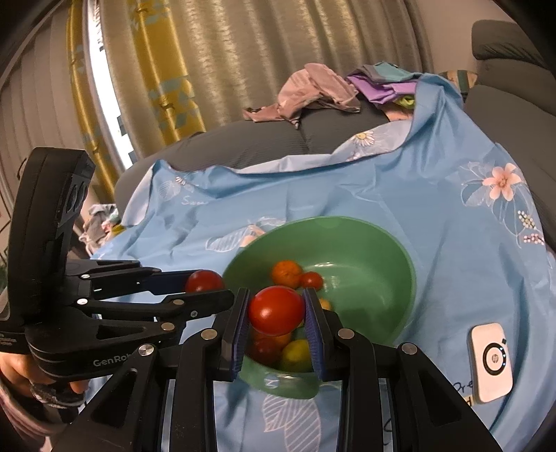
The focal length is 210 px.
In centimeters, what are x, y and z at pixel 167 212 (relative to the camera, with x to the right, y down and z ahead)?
(-34.1, -8.1, 60.2)

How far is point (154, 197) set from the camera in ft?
2.10

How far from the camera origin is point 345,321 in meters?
0.23

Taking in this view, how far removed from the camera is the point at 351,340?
7.2cm

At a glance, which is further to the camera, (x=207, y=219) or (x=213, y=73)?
(x=213, y=73)

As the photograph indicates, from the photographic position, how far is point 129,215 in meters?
0.67

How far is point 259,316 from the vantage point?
0.10 m

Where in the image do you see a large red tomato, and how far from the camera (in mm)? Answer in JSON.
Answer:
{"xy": [204, 281], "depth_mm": 151}

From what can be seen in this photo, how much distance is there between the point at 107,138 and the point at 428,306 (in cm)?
141.5

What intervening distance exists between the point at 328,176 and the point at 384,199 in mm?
179

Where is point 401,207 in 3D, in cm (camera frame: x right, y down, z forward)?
(25.5, -6.5, 38.1)

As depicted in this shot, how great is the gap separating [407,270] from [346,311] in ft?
0.30

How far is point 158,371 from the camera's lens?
0.06m

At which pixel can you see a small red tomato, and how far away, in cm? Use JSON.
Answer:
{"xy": [312, 280], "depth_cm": 27.2}

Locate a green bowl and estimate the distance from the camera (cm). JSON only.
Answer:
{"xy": [351, 221], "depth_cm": 25.8}

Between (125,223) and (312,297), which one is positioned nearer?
(312,297)

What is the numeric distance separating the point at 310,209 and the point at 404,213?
0.19 meters

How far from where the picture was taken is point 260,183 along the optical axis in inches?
24.15

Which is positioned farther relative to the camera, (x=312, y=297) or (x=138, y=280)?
(x=138, y=280)

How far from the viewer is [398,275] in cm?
20.1
